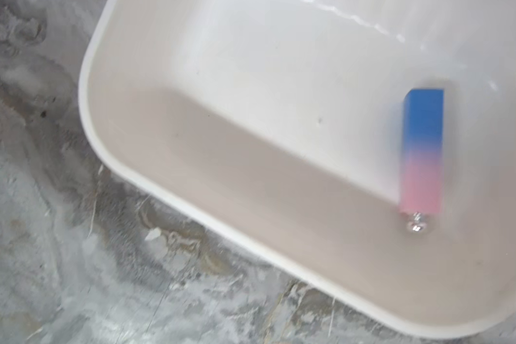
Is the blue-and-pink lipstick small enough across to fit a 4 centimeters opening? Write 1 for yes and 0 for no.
1
